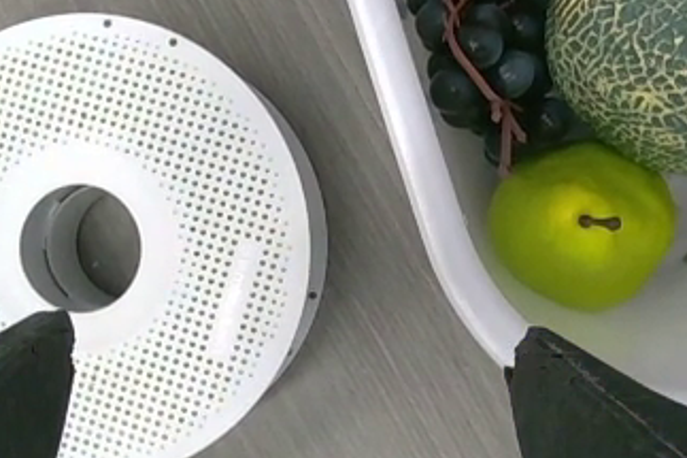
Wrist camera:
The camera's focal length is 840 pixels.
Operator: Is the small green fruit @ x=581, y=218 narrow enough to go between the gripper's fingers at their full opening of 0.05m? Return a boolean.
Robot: False
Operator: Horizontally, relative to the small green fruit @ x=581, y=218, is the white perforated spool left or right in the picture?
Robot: Left
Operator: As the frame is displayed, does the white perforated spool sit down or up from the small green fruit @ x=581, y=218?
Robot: Up
